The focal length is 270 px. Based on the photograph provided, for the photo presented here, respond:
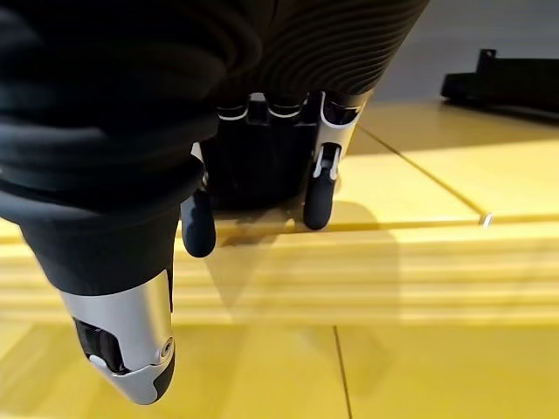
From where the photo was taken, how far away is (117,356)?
78mm

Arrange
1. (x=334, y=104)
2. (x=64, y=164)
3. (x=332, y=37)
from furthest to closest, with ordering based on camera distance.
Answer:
(x=334, y=104)
(x=332, y=37)
(x=64, y=164)

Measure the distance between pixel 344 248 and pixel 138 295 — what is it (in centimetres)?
8.4

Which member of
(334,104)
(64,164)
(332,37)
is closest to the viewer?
(64,164)

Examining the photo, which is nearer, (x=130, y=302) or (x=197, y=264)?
(x=130, y=302)

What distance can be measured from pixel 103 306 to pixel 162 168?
4.0cm

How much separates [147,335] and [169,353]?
0.56 inches

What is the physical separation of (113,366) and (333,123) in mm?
116

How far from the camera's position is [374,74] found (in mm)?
90

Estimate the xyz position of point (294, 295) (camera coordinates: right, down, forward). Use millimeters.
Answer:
(14, 35, 132)

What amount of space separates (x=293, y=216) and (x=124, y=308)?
85 millimetres

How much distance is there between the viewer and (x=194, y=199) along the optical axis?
123 mm

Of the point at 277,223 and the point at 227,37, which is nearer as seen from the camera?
the point at 227,37

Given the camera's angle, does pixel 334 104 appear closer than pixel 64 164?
No

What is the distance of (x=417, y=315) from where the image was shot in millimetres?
126

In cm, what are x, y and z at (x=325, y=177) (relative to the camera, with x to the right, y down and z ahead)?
(2.7, -2.1, 12.5)

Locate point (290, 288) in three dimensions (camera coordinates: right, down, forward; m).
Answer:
(0.011, 0.031, 0.131)

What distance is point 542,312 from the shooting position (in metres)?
0.118

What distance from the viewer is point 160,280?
74mm

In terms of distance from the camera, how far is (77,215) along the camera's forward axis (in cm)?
5.0

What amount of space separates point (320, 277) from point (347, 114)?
71mm

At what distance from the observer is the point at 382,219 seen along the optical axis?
123mm

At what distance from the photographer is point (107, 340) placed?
75 millimetres
